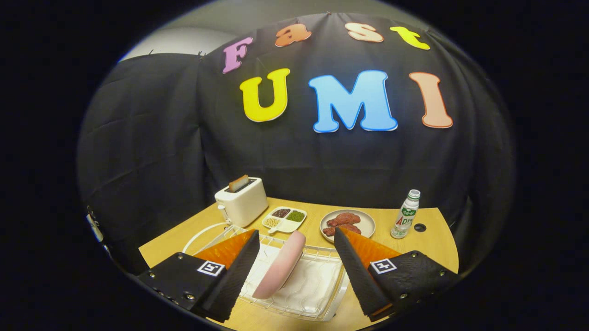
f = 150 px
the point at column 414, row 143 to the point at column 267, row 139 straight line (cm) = 69.6
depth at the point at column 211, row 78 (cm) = 79.3
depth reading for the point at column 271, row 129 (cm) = 75.1
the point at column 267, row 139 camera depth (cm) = 77.3
